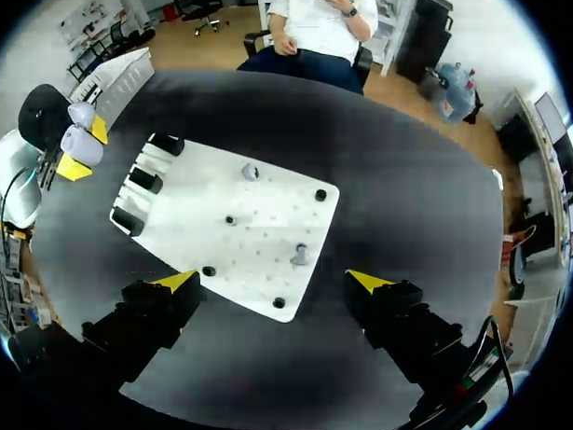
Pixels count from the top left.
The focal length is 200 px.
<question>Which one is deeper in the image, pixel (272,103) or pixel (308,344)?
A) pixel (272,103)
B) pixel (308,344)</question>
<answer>A</answer>
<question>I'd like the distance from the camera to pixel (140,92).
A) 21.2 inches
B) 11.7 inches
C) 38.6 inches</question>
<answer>B</answer>
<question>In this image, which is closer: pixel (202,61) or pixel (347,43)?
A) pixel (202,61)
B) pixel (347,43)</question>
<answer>B</answer>
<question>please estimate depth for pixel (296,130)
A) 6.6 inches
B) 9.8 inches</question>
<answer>B</answer>
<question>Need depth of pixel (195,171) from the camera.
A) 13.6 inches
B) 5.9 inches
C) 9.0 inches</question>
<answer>C</answer>
